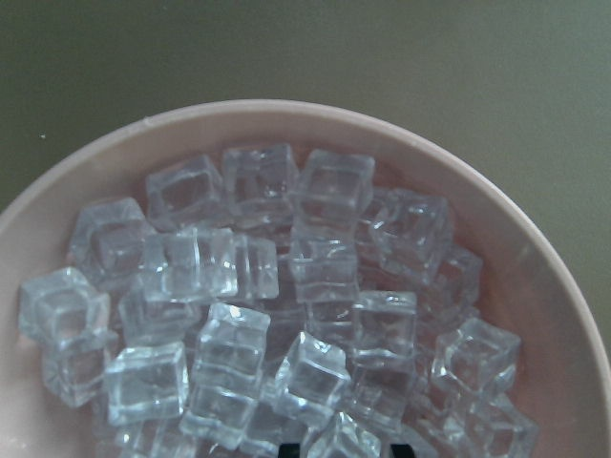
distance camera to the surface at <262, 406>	0.160 meters.
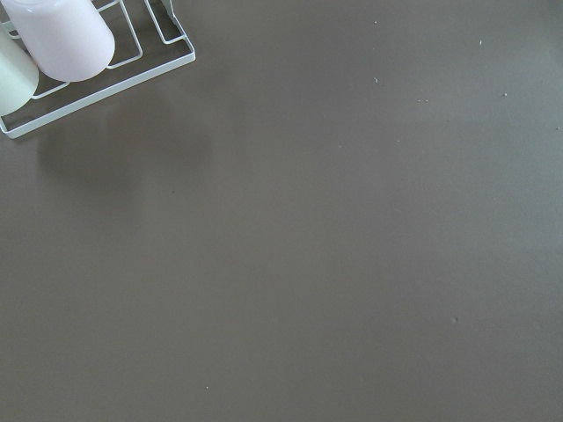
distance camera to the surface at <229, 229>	0.447 meters.
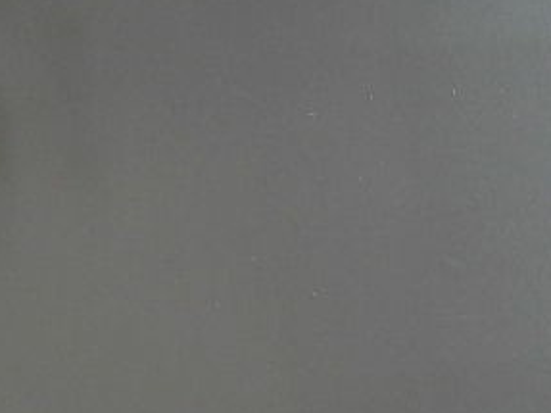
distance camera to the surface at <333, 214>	0.446 meters.
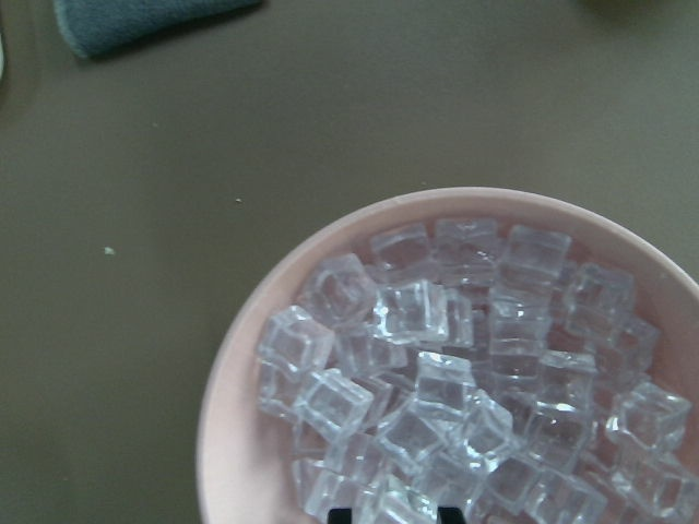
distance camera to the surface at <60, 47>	0.309 meters.
